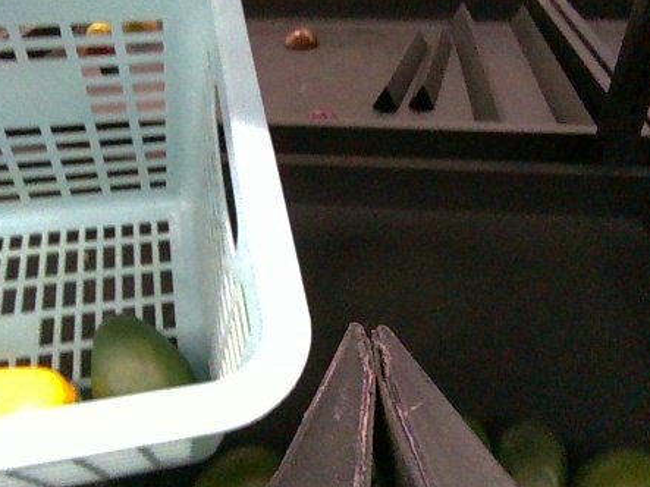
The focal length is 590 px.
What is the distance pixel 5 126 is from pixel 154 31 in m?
0.12

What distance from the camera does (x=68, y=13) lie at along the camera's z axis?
34.1 centimetres

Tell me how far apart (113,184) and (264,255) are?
0.861ft

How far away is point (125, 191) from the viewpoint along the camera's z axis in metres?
0.45

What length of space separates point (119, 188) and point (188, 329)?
13.2cm

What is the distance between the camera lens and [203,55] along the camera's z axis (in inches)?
14.53

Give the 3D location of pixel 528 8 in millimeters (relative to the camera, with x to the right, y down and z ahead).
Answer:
(487, -563, 1368)

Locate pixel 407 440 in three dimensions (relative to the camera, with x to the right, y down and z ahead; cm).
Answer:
(1.0, 2.5, 7.4)

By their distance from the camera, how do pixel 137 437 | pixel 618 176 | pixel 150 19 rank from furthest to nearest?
pixel 618 176
pixel 150 19
pixel 137 437

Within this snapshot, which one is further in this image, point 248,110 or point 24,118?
point 24,118

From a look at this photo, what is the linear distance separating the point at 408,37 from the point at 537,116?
0.45 m

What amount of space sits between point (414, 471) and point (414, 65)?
1.18 meters

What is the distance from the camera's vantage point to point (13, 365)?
382mm

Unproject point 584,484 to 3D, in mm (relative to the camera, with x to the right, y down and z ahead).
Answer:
(201, 187, 460)

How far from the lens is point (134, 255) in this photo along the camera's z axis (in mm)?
438

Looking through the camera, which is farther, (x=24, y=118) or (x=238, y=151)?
(x=24, y=118)

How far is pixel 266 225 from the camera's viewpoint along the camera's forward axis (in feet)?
0.78

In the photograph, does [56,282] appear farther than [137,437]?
Yes

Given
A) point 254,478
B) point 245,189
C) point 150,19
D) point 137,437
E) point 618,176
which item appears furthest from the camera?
point 618,176

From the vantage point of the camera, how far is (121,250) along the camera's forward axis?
441 mm

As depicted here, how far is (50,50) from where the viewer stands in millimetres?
372

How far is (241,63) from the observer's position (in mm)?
295

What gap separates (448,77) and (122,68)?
906mm
